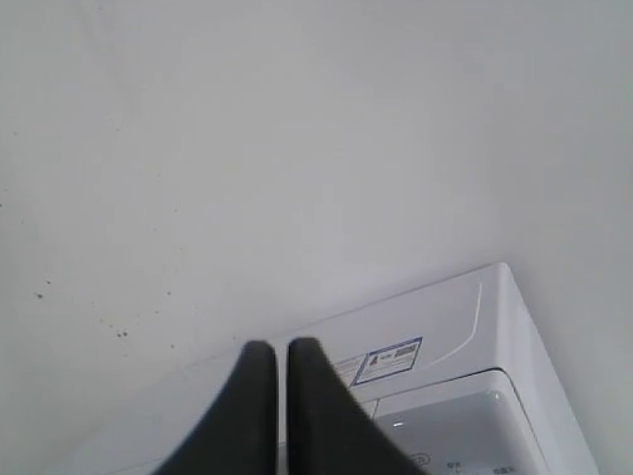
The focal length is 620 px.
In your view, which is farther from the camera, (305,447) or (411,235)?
(411,235)

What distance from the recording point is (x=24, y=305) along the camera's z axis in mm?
824

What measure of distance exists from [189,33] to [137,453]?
0.437m

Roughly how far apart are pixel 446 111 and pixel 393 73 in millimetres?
65

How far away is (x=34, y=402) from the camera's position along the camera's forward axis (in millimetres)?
853

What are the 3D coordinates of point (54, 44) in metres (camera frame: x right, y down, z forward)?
(-0.315, -0.232, 0.726)

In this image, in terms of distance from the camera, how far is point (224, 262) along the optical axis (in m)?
0.734

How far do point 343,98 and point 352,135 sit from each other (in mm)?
39

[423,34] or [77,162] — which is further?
[77,162]

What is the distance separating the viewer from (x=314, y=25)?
2.100 feet

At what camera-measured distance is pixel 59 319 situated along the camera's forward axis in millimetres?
814

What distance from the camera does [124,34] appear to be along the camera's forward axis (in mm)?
699

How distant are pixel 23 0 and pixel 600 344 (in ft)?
2.459

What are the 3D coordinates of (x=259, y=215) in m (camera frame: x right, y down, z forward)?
(-0.066, -0.025, 0.708)

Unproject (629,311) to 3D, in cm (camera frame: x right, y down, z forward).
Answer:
(30.2, 7.1, 62.6)

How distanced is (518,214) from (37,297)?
2.007 ft

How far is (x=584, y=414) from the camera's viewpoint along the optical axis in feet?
2.168

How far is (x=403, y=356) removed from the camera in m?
0.475

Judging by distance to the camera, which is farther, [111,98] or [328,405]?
[111,98]

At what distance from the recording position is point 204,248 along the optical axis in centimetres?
73.7

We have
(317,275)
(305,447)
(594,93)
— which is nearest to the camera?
(305,447)

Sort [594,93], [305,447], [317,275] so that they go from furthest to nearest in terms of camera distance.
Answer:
1. [317,275]
2. [594,93]
3. [305,447]

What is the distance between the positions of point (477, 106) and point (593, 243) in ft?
0.567
